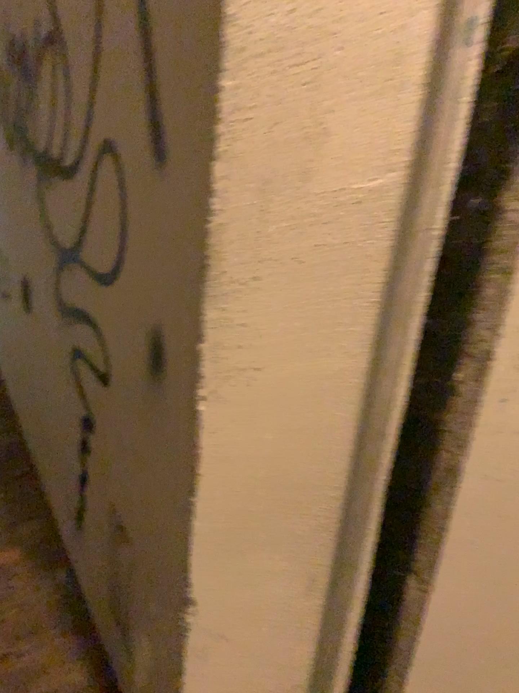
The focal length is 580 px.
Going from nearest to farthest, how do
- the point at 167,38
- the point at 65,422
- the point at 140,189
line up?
1. the point at 167,38
2. the point at 140,189
3. the point at 65,422

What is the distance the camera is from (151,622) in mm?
1051

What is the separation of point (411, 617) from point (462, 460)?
331mm

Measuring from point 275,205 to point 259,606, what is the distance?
2.02ft

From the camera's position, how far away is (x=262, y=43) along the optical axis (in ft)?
1.99

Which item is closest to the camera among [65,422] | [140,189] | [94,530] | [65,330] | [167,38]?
[167,38]

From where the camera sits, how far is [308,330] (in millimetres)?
740

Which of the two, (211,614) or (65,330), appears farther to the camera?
(65,330)

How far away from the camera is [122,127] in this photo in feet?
3.31

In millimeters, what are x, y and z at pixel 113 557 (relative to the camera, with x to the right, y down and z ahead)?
(-319, 481, 1271)

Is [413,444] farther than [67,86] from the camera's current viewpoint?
No

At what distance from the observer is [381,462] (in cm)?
83

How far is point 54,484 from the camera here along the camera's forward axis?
2020 mm

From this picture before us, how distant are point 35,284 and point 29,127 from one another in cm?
64

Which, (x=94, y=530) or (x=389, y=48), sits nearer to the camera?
(x=389, y=48)

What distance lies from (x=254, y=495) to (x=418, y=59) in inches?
23.3

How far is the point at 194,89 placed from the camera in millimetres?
695

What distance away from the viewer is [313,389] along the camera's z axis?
0.78 metres

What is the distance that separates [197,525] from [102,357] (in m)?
0.51

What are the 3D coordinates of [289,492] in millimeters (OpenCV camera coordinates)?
(44, 222, 833)

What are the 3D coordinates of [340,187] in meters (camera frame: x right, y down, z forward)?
(0.10, -0.18, 0.68)

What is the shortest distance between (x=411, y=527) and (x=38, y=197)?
140 cm

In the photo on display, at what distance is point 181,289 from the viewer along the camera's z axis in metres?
0.81
